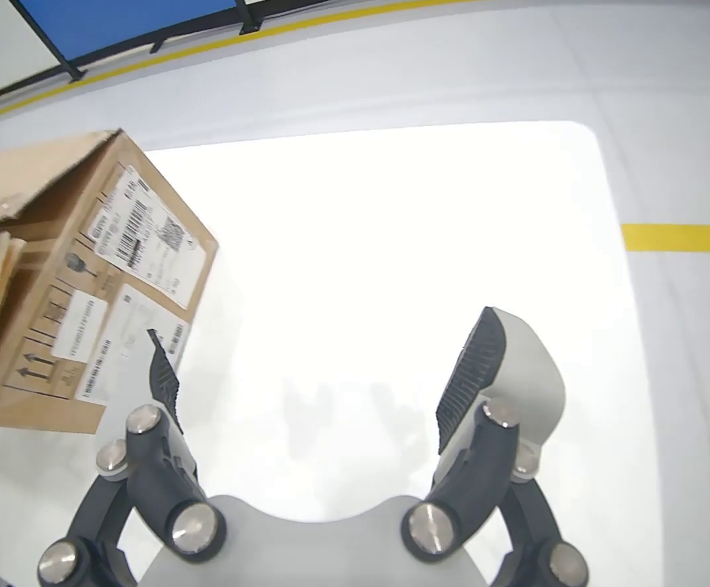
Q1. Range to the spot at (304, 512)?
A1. Approx. 0.8 ft

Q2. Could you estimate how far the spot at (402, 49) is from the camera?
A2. Approx. 5.2 ft

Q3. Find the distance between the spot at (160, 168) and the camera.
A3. Approx. 1.5 ft

